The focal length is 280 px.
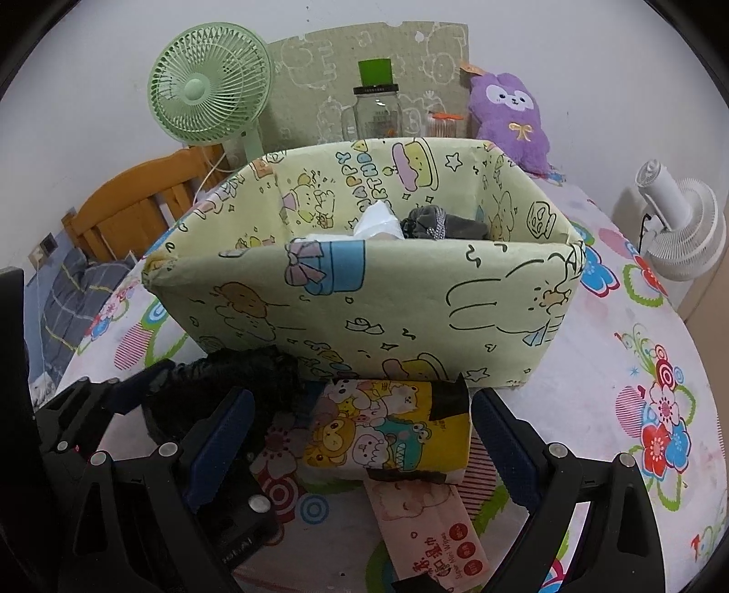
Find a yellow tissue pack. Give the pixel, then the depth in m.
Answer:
(387, 429), 0.113 m

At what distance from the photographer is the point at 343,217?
23.3 centimetres

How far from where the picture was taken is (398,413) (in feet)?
0.39

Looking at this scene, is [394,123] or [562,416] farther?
[394,123]

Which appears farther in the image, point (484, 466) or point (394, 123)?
point (394, 123)

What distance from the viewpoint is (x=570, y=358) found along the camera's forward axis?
0.490 feet

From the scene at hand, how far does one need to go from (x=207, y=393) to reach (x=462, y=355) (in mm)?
124

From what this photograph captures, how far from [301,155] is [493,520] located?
0.895 feet

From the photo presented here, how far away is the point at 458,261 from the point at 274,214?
18.8 cm

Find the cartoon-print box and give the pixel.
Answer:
(365,301)

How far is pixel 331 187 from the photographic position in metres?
0.21

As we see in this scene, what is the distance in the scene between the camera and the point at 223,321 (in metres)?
0.12

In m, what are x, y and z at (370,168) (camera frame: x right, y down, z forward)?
(0.007, -0.113, 0.200)

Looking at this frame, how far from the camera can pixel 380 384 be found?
133mm

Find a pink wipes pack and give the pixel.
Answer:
[433, 534]

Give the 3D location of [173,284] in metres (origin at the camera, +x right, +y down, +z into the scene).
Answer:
(-0.081, -0.012, 0.101)

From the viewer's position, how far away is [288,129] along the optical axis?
502 millimetres

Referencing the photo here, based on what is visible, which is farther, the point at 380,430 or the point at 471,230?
the point at 471,230

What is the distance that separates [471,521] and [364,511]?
0.175 feet

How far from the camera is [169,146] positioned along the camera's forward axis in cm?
50.3
